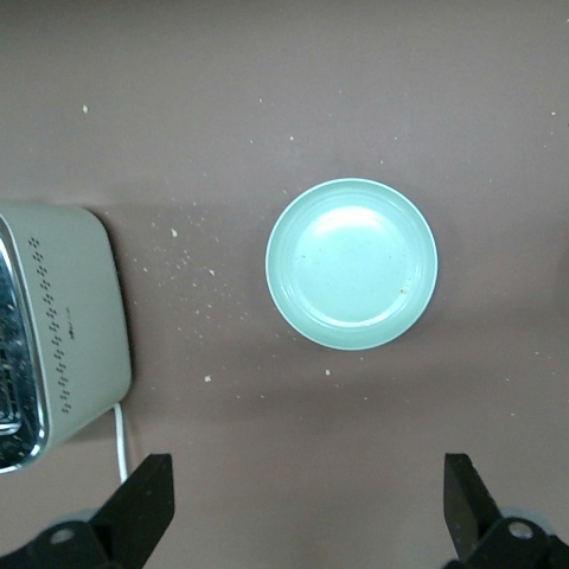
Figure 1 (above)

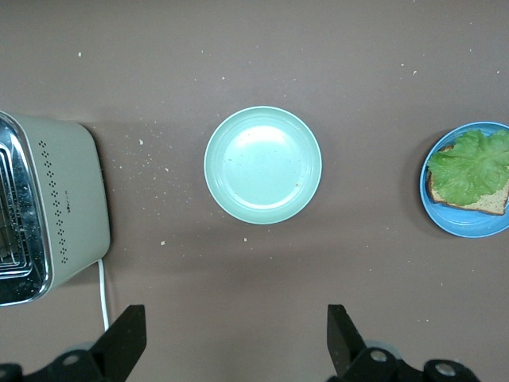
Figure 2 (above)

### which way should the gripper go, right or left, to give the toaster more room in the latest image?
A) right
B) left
A

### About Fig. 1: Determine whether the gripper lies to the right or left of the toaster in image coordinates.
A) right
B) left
A

